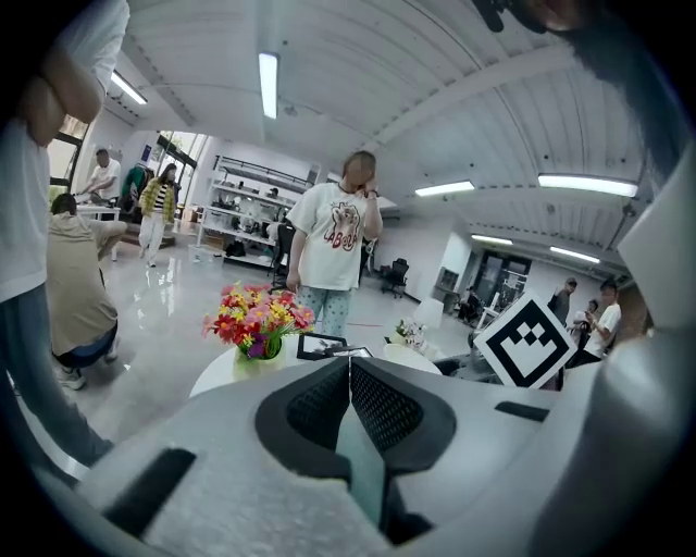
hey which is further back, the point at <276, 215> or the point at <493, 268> point at <493, 268>
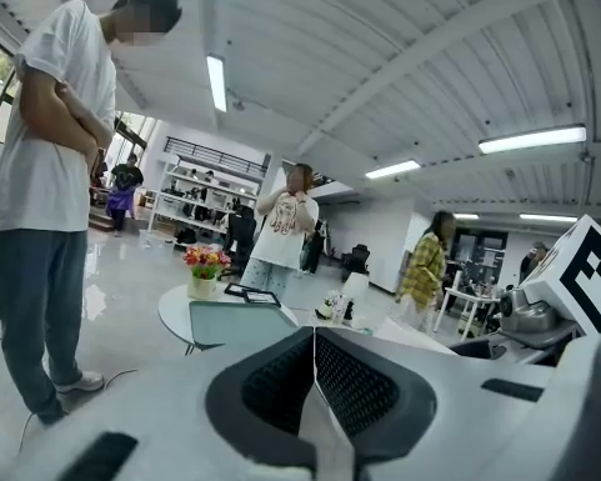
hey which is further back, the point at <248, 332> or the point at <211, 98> point at <211, 98>
